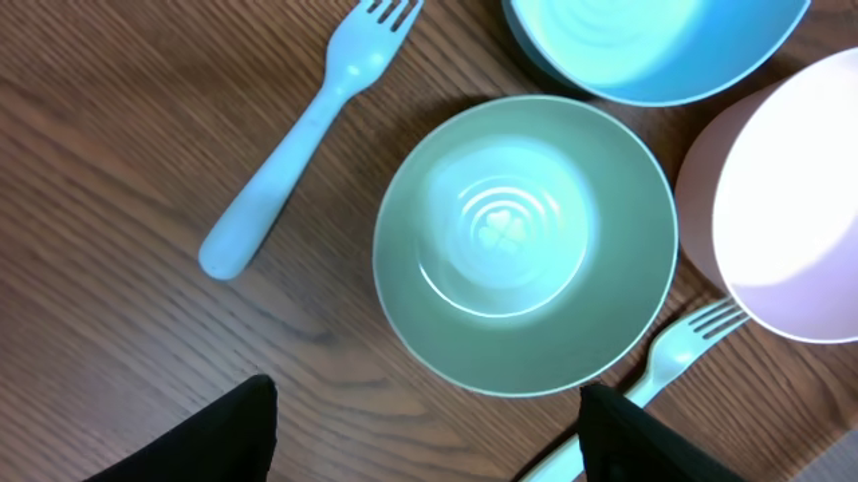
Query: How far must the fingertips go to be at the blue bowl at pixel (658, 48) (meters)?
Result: 0.191m.
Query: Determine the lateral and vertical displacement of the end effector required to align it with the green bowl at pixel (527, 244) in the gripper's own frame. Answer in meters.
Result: Right: 0.048m, down: 0.022m.
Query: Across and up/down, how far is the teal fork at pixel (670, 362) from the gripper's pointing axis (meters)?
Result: Right: 0.126m, down: 0.083m.
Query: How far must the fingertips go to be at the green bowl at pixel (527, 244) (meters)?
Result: 0.131m.
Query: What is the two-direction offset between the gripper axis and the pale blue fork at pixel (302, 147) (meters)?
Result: Left: 0.057m, up: 0.025m.
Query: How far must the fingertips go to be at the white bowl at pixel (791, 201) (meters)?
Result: 0.226m.
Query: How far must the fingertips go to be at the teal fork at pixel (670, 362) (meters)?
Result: 0.184m.
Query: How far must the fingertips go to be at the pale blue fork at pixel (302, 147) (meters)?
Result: 0.137m.
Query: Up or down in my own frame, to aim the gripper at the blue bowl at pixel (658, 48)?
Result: Up.
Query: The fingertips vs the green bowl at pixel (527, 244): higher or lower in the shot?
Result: Lower.
